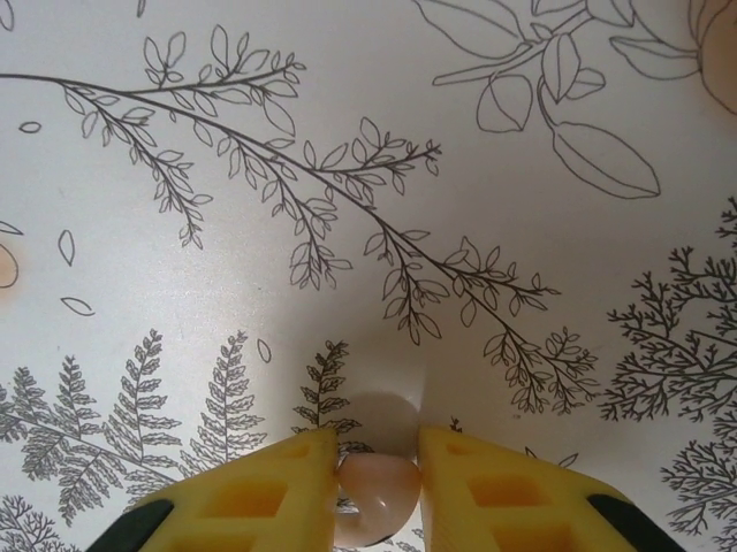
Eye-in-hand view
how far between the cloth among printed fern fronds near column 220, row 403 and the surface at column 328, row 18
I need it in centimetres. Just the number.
7.6
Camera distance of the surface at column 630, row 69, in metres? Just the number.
0.068
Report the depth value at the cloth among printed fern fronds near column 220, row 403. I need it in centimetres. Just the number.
9.4
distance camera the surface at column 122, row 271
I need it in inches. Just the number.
3.4
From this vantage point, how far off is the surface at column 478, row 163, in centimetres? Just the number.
7.5
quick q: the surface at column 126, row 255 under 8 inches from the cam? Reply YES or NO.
YES
